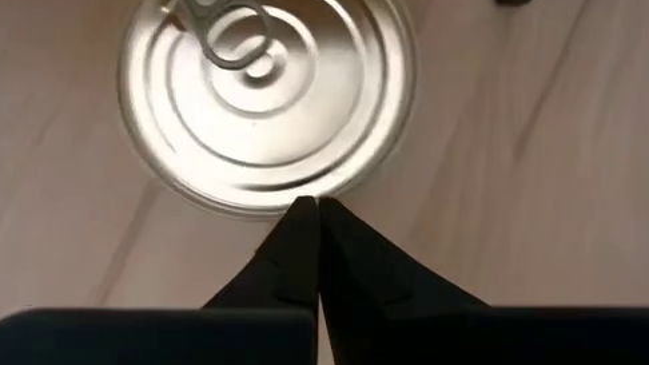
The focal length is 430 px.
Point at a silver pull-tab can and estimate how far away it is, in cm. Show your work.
Location: (269, 64)
Endpoints: (119, 70), (415, 70)
Size in pixels = 415 - 119 = 296 px
Real size ≈ 9.0 cm
Distance = focal length · real size / size in pixels = 430 · 9.0 / 296 = 13.1 cm
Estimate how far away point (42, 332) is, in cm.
3.5
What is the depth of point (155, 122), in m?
0.128
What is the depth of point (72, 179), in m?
0.166
